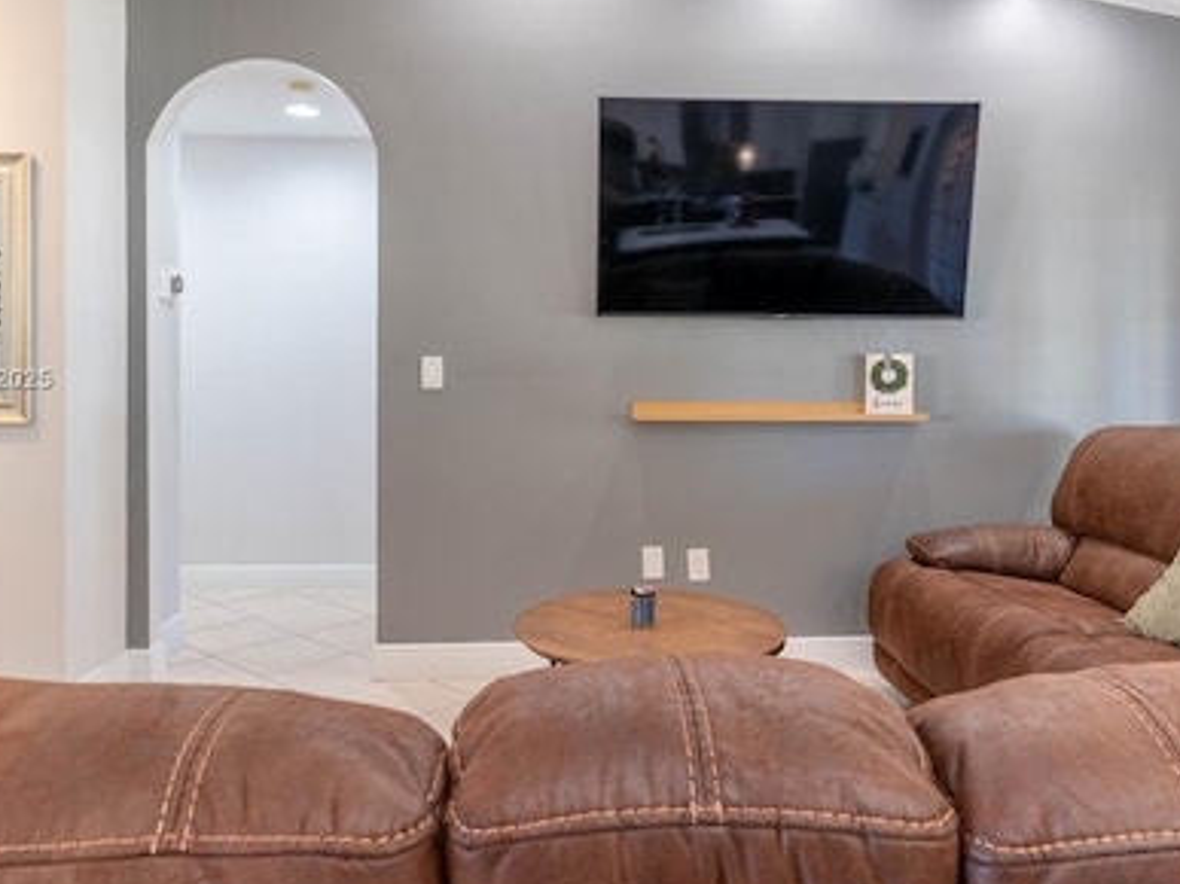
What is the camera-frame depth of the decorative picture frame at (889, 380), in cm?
368.2
